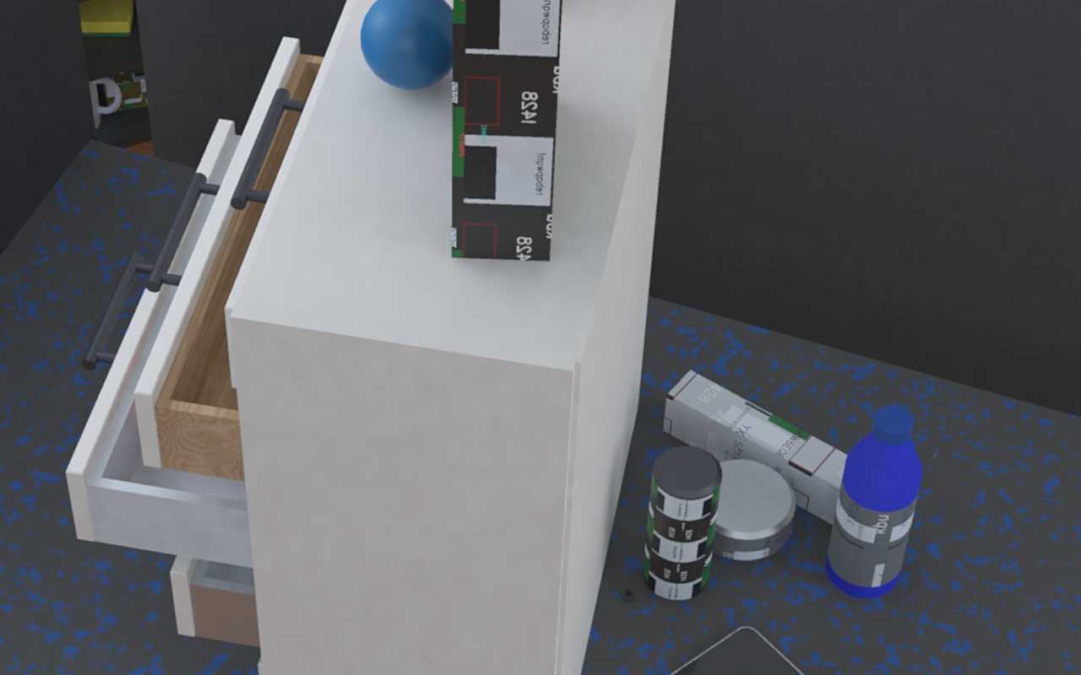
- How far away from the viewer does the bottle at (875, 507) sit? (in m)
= 1.79
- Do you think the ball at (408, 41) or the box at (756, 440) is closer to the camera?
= ball
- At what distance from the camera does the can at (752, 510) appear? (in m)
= 1.88
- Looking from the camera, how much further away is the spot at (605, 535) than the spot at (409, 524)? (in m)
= 0.34
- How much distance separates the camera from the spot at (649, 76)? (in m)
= 1.57
